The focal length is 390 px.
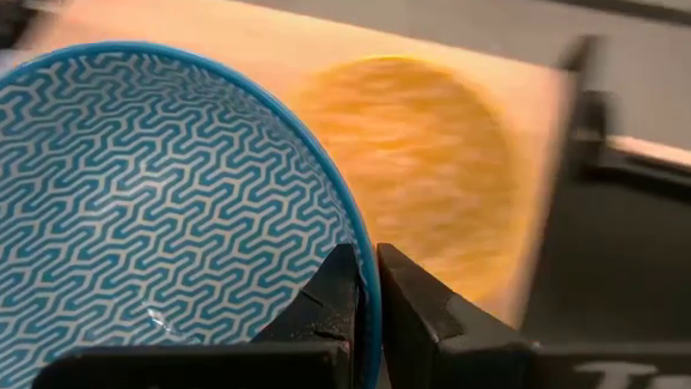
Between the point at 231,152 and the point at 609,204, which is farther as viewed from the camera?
the point at 609,204

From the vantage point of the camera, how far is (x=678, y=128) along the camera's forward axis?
1257 millimetres

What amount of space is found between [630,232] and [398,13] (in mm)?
1364

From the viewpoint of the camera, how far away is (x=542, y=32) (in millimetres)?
1421

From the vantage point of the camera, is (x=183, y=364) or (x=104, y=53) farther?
(x=104, y=53)

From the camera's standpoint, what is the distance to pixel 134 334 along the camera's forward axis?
11.2 cm

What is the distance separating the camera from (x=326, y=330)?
0.061 meters

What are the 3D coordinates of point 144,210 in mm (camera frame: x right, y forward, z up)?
(-61, 114, -5)

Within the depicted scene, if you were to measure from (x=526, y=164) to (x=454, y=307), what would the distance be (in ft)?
0.613

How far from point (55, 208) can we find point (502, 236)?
202 millimetres

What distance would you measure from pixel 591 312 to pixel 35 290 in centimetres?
38.3

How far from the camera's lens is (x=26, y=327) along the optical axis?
0.109 metres

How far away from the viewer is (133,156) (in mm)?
112

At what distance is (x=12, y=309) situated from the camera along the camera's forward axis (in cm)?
10.8

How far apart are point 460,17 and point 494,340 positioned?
1.625 m

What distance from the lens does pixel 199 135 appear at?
11.1 cm

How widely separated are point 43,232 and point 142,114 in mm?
47

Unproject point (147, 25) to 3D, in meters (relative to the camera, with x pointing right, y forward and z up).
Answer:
(-0.153, 0.296, 0.131)

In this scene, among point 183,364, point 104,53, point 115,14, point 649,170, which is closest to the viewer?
point 183,364

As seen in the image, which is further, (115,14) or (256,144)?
(115,14)

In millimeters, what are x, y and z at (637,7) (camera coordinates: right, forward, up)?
(1054, 1424, 673)

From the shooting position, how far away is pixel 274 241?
0.366 ft

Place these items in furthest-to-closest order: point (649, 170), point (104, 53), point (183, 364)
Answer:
point (649, 170)
point (104, 53)
point (183, 364)
